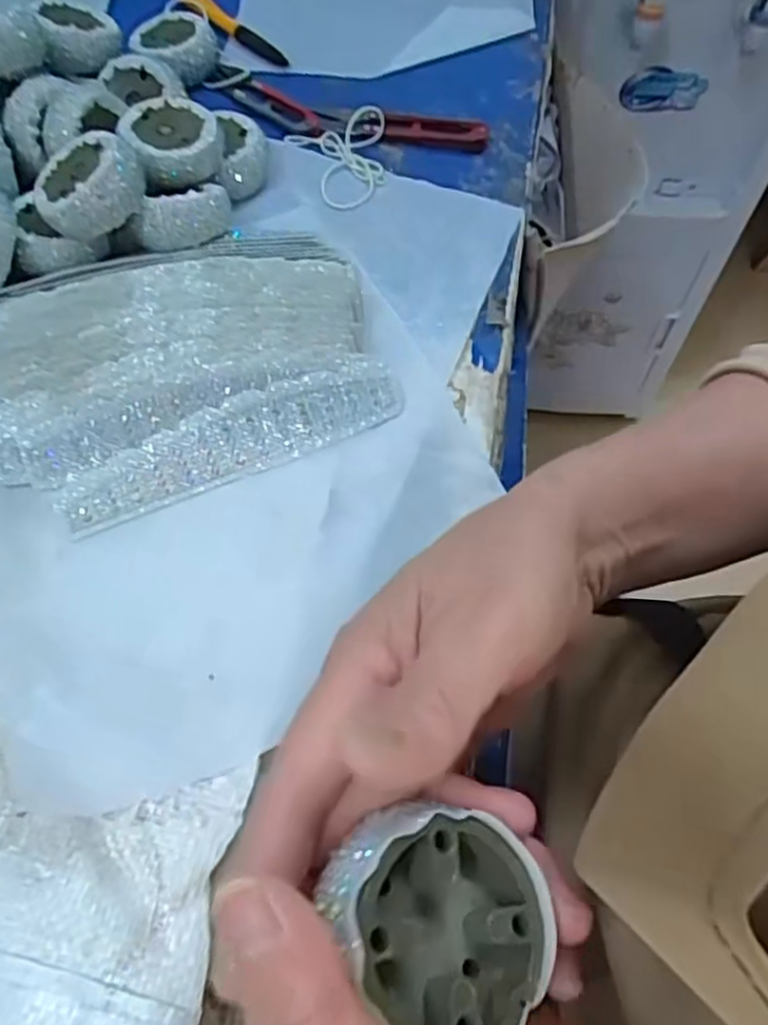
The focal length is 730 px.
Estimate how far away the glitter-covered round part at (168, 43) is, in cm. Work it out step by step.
Endpoints: (138, 26), (212, 72)
True size ≈ 5.5 cm
Size in the image = √((212 - 138)² + (72 - 26)²) = 87 px
Distance from the camera = focal length × true size / size in the image = 730 × 5.5 / 87 = 46.1 cm
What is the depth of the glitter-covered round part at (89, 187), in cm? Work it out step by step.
Endpoints: (49, 226), (133, 149)
True size ≈ 5.6 cm
Size in the image = √((133 - 49)² + (226 - 149)²) = 114 px
Distance from the camera = focal length × true size / size in the image = 730 × 5.6 / 114 = 35.9 cm
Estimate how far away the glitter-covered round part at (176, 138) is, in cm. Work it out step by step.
Endpoints: (117, 133), (221, 133)
True size ≈ 5.6 cm
Size in the image = 221 - 117 = 104 px
Distance from the camera = focal length × true size / size in the image = 730 × 5.6 / 104 = 39.3 cm
